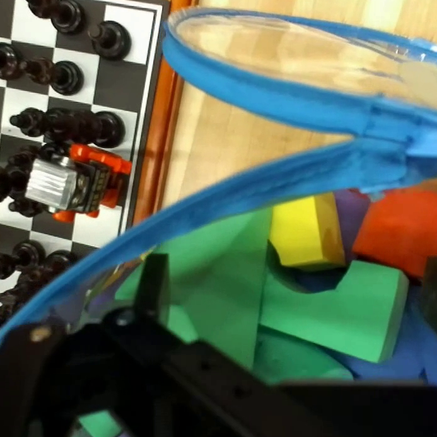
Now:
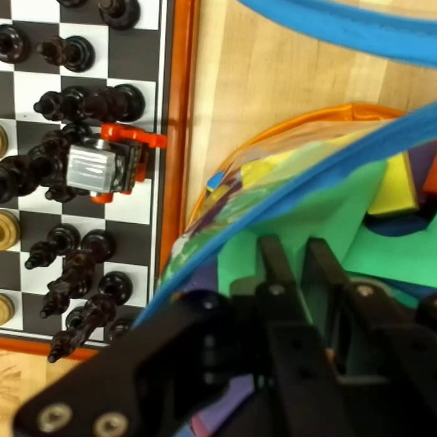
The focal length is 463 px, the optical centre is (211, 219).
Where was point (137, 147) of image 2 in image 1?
[104, 171]
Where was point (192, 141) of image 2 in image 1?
[167, 174]
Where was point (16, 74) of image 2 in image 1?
[7, 90]
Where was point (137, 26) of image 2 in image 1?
[126, 58]
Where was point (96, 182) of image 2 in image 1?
[54, 198]
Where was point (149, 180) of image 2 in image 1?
[120, 206]
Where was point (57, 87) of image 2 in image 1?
[42, 107]
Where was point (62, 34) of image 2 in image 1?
[55, 58]
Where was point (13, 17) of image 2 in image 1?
[12, 37]
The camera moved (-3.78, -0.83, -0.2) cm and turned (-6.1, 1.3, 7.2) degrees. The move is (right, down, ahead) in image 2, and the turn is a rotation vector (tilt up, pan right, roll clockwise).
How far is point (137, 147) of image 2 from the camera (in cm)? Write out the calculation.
Match in image 1: (104, 171)
Lens distortion: small
With the camera's turn undone = (104, 171) rotated by (6.1, -1.3, -7.2) degrees = (83, 135)
Shift in x = 83 - 137 = -54 px
Pixels from centre = 83 - 211 = -128 px
Depth = (focal length · move right - pixels from centre · move ahead) / shift = (463 · (-3.78) - (-128) · (-0.2)) / (-54) = (-1750.14 - 25.6) / (-54) = -1775.74 / (-54) = 32.9 cm
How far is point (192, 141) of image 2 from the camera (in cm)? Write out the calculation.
Match in image 1: (167, 174)
Lens distortion: small
With the camera's turn undone = (167, 174) rotated by (6.1, -1.3, -7.2) degrees = (147, 130)
Shift in x = 147 - 192 = -45 px
Pixels from centre = 147 - 211 = -64 px
Depth = (focal length · move right - pixels from centre · move ahead) / shift = (463 · (-3.78) - (-64) · (-0.2)) / (-45) = (-1750.14 - 12.8) / (-45) = -1762.94 / (-45) = 39.2 cm
